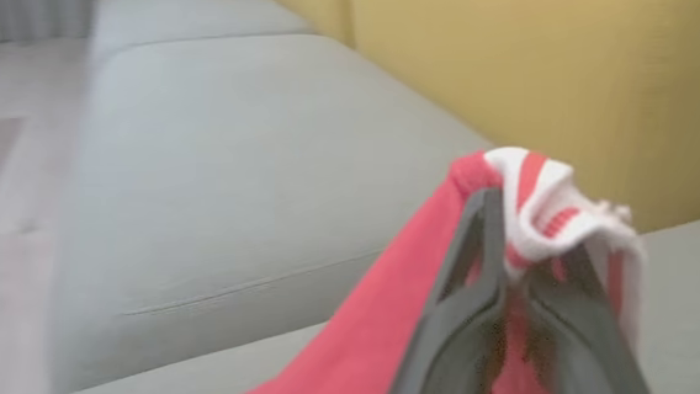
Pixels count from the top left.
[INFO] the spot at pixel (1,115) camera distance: 233 centimetres
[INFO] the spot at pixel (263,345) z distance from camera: 52 centimetres
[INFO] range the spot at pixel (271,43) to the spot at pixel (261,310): 97 centimetres
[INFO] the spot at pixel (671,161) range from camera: 67 centimetres
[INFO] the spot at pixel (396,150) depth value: 83 centimetres
